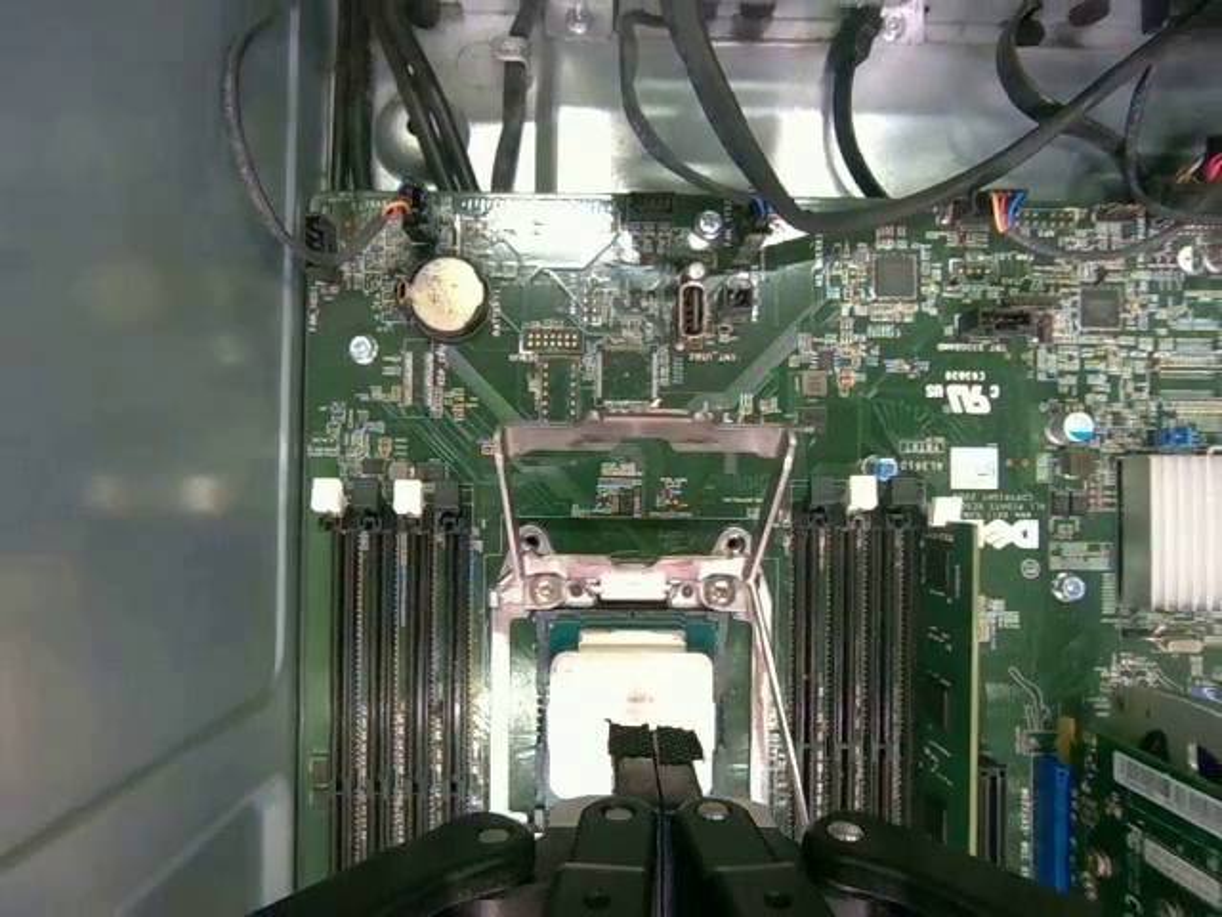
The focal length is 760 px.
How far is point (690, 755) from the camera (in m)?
0.14
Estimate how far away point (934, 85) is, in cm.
22.5
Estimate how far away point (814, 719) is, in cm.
20.6
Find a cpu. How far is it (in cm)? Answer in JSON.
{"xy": [621, 698], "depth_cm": 19.6}
